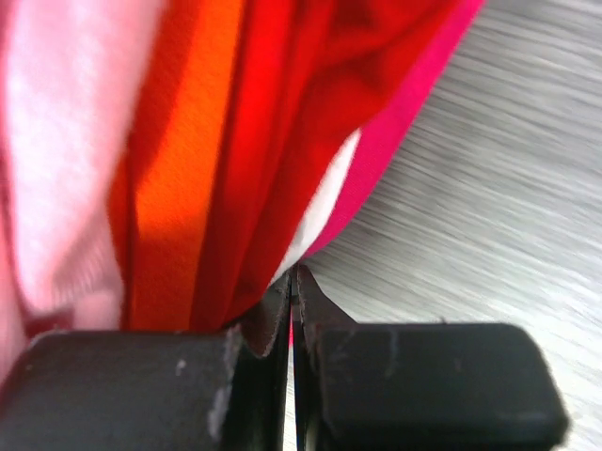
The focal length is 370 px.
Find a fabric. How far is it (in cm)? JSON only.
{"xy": [381, 138], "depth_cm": 11.9}
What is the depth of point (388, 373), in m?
0.031
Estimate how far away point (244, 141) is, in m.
0.106
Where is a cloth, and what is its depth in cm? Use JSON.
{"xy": [348, 54], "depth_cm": 10.9}
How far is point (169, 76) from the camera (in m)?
0.091
